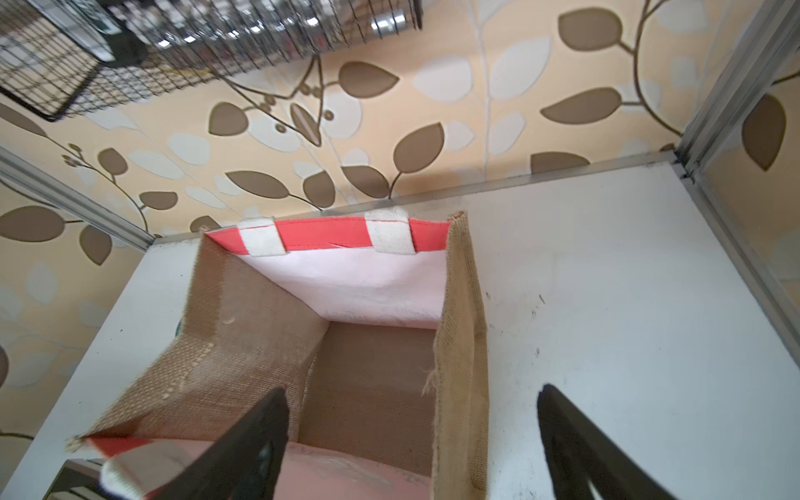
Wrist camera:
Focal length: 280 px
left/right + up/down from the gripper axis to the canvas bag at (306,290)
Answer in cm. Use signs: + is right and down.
[-12, 10]
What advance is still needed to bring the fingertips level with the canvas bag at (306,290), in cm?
20
